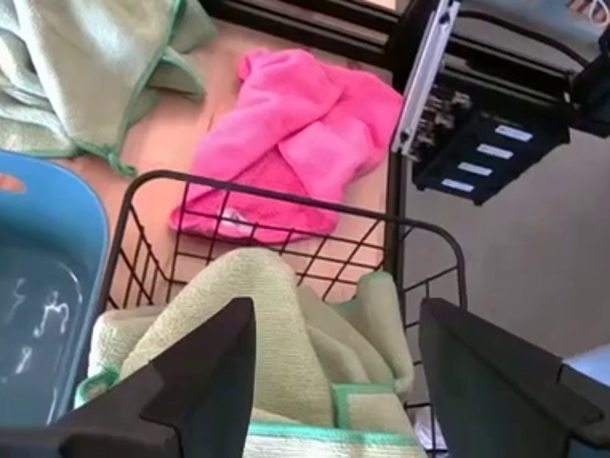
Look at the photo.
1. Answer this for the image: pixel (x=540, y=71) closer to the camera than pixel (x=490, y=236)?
yes
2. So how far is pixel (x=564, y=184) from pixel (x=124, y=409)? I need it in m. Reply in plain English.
approx 1.901 m
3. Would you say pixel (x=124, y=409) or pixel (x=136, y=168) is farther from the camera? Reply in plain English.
Pixel (x=136, y=168), by depth.
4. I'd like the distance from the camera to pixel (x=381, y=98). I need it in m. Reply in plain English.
Roughly 0.525 m from the viewpoint.
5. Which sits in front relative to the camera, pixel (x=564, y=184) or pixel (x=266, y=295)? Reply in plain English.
Pixel (x=266, y=295).
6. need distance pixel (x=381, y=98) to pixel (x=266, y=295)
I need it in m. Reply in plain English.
They're about 0.301 m apart.
